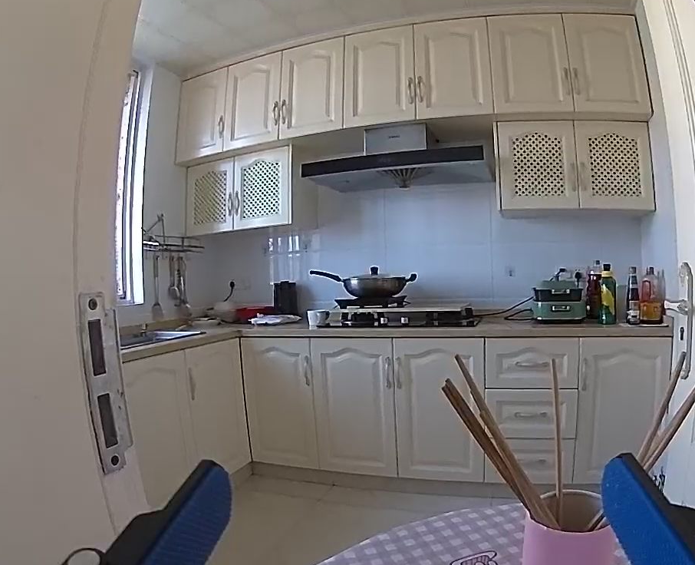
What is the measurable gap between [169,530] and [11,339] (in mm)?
248

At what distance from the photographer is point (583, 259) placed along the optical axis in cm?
220.5

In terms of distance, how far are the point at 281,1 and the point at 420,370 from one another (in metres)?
1.845

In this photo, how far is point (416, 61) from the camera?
2.140 metres

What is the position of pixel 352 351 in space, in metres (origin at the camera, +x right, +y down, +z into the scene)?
(0.021, 0.310, 2.124)

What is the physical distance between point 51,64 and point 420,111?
6.748ft

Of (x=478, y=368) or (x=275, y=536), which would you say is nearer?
(x=275, y=536)

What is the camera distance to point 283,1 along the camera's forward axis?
1979mm

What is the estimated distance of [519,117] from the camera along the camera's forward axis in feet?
6.638

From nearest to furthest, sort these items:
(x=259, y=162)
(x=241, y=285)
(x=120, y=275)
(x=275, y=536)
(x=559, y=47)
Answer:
(x=275, y=536)
(x=559, y=47)
(x=120, y=275)
(x=259, y=162)
(x=241, y=285)

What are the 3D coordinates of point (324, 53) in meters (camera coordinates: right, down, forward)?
(-0.158, -1.218, 2.322)

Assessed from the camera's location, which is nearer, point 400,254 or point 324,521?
point 324,521

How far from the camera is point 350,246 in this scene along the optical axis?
2.678 metres

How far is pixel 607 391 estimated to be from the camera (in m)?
1.701

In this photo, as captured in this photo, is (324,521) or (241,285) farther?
(241,285)

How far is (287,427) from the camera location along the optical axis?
226.8 centimetres

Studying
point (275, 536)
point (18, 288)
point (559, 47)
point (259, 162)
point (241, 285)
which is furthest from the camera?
point (241, 285)

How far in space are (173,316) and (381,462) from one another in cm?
144.5

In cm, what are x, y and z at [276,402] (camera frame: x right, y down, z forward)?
(-36.0, 58.3, 228.0)

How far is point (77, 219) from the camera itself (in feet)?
1.026

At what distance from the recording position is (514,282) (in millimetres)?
2348

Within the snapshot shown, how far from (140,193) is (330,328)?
1.320m

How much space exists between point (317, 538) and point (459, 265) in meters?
1.528
